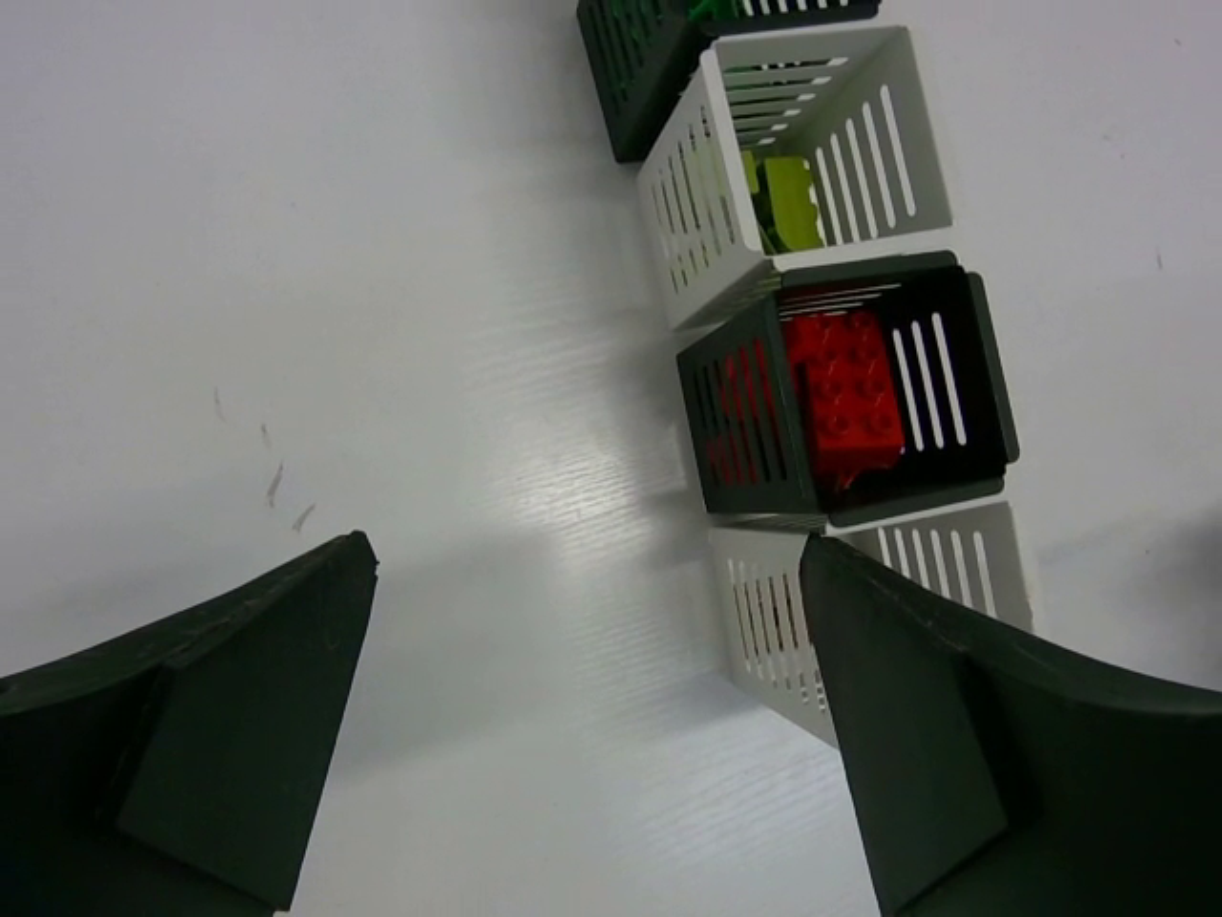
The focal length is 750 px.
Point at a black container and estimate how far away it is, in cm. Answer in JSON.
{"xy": [642, 42], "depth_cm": 28.1}
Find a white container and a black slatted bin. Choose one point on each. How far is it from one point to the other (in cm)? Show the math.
White container: at (829, 96), depth ≈ 30.5 cm
Black slatted bin: at (749, 419), depth ≈ 27.6 cm
Gap in the image plane ≈ 14.0 cm
Depth gap = 30.5 − 27.6 = 2.9 cm
Straight-line distance = √(gap in the image plane² + depth gap²) = √(14.0² + 2.9²) = 14.3 cm
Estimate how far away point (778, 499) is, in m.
0.27
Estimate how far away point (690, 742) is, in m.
0.33
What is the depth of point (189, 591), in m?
0.29
